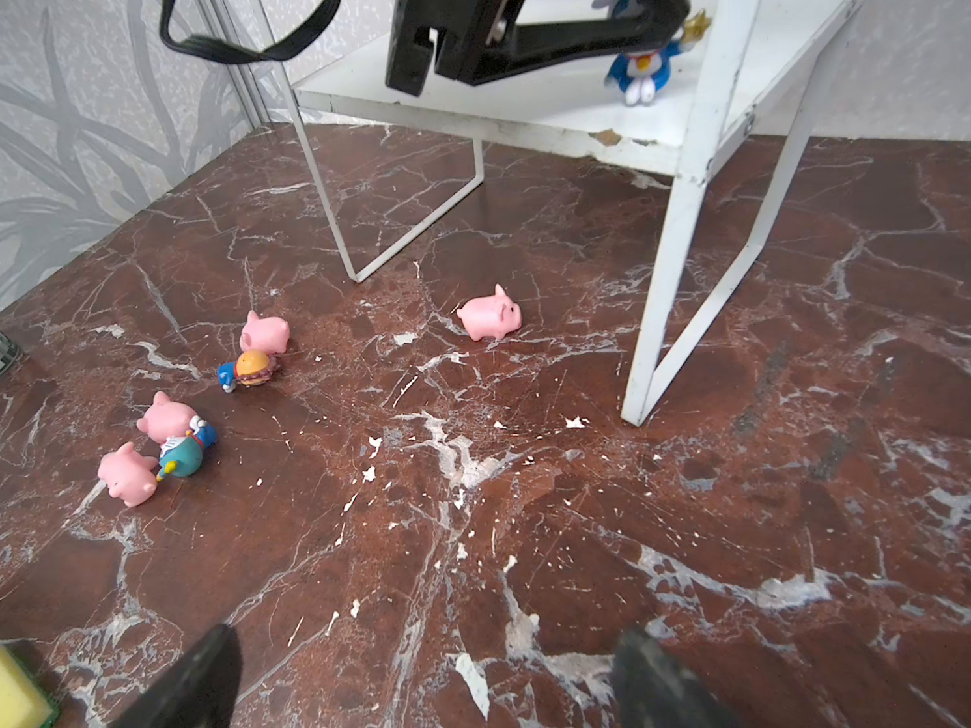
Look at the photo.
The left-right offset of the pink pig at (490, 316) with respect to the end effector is 0.059 m to the right.
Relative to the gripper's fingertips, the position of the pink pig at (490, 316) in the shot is higher.
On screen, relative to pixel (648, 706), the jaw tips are higher.
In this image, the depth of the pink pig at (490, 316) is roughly 0.343 m.
